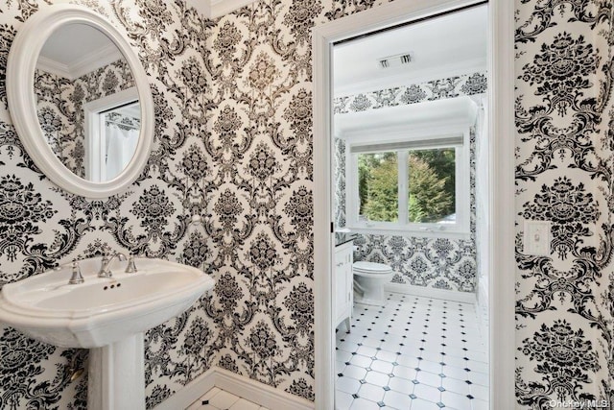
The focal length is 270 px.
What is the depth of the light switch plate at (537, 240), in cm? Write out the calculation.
Endpoints: (536, 220), (536, 255)
Actual span: about 14.3 cm
Span in pixels = 255 - 220 = 35 px
Depth = focal length * actual span / span in pixels = 270 * 14.3 / 35 = 110.3 cm
